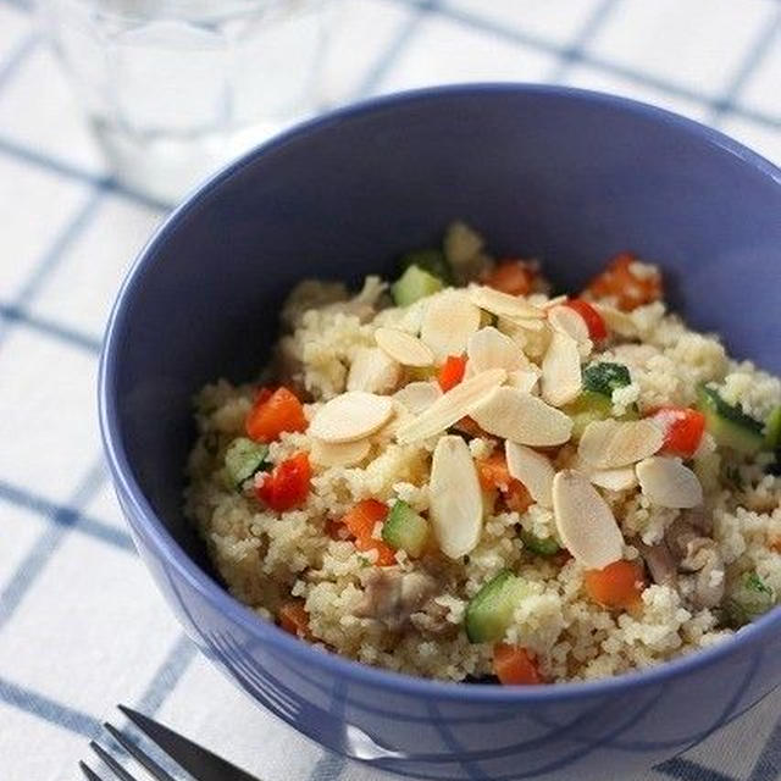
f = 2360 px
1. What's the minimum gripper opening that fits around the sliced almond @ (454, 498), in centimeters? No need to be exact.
Close to 1 cm.
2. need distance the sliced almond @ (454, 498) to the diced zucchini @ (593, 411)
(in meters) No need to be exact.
That's roughly 0.03 m.
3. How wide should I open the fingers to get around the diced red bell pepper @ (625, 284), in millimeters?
My estimate is 11 mm.
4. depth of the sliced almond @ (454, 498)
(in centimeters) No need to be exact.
The depth is 39 cm.
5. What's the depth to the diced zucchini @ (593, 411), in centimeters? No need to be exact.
Close to 40 cm.
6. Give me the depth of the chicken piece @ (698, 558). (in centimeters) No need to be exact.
I'd say 39 cm.
